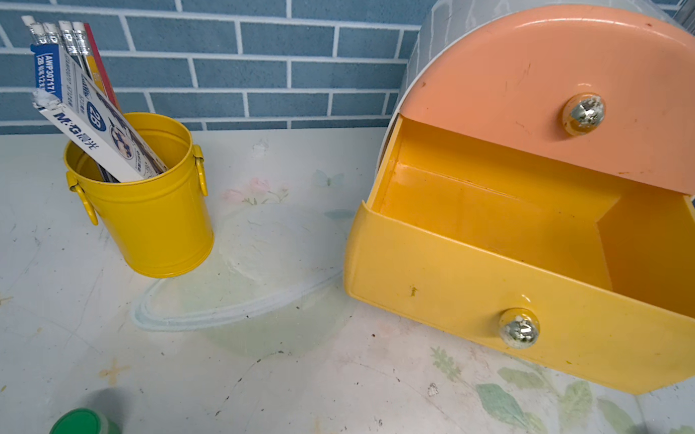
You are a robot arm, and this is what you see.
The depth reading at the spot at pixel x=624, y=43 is 20.3 centimeters.
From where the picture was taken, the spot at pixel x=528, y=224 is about 32.0 centimeters away.
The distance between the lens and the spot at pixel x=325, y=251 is 39.6 centimeters.
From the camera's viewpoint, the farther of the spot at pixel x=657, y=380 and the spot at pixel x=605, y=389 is the spot at pixel x=605, y=389.
